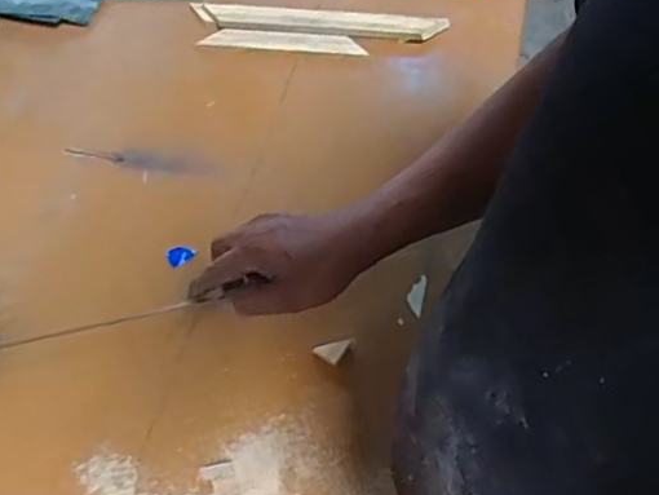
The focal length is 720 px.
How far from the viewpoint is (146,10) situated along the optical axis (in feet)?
2.88

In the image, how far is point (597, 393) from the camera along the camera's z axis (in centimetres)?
24.1

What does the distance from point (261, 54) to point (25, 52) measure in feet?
0.91

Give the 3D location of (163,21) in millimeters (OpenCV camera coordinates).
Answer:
(-201, -276, 869)

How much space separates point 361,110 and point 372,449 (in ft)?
1.26

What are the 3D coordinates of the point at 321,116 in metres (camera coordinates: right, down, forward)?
(-0.009, -0.147, 0.802)

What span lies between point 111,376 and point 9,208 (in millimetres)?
214

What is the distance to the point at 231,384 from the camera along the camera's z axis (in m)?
0.64

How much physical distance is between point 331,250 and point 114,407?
247 millimetres

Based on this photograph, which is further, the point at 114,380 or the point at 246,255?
the point at 114,380

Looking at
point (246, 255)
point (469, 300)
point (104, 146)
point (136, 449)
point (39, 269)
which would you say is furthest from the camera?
point (104, 146)

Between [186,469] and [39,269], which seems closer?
[186,469]

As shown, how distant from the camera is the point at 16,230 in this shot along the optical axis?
72.0 centimetres

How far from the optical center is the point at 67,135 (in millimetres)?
783

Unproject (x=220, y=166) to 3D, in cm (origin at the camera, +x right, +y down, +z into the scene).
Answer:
(-11.6, -8.8, 77.2)

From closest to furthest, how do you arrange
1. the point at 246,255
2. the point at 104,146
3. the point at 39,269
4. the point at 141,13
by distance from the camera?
1. the point at 246,255
2. the point at 39,269
3. the point at 104,146
4. the point at 141,13

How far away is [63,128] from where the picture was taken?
786 millimetres

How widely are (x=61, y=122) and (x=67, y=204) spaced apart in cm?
11.1

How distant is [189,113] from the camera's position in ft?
2.61

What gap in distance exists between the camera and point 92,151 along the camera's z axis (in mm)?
776

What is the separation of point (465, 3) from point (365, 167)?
9.67 inches

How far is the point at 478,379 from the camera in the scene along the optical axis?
0.31 metres
